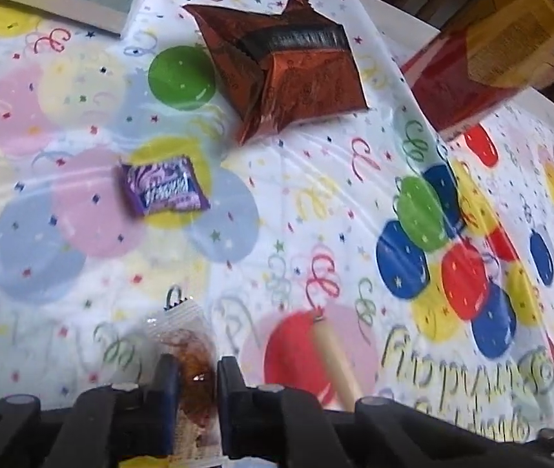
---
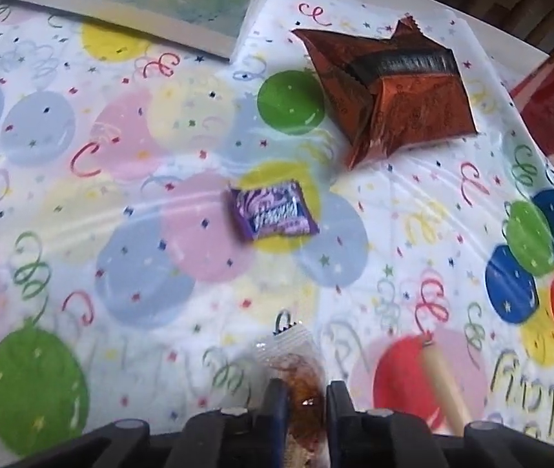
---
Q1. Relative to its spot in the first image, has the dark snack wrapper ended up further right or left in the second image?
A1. right

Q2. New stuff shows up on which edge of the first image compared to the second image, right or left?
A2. right

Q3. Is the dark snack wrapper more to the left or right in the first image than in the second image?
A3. left

